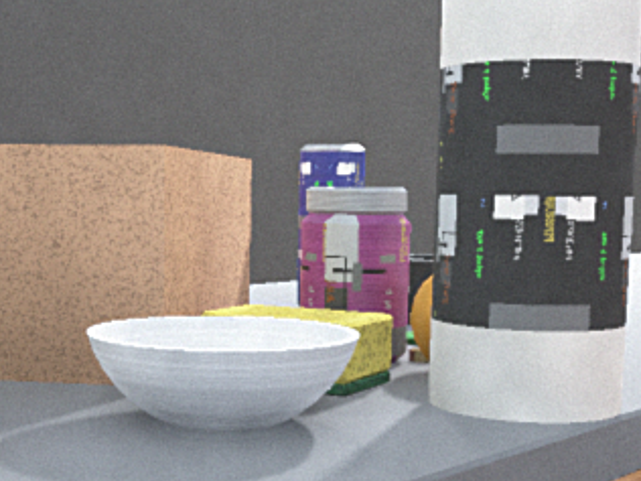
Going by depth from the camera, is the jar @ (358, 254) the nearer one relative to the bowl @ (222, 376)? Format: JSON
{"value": false}

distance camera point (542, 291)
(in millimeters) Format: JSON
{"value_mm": 506}

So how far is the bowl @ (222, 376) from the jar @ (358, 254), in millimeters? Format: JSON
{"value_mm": 217}

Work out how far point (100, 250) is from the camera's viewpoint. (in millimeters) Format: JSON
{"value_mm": 570}

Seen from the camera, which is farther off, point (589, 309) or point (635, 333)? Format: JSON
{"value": "point (635, 333)"}

